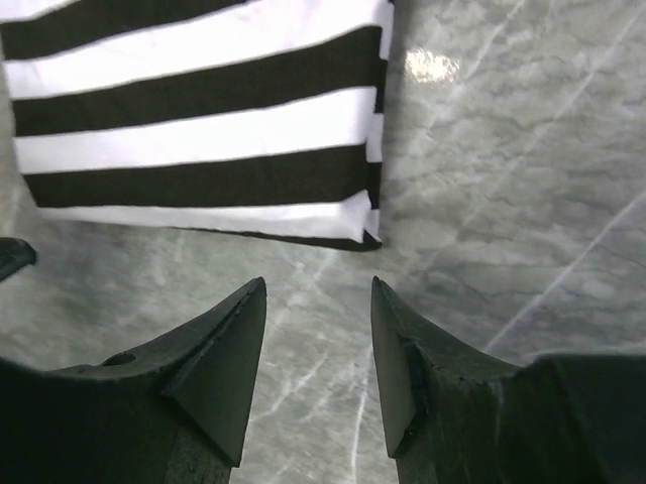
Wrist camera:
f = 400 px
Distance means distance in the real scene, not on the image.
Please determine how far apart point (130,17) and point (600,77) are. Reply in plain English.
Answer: Roughly 18.4 centimetres in a straight line.
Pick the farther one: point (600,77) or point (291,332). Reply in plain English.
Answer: Point (291,332), it's more distant.
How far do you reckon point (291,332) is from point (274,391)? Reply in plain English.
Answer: Best guess: 4.1 centimetres.
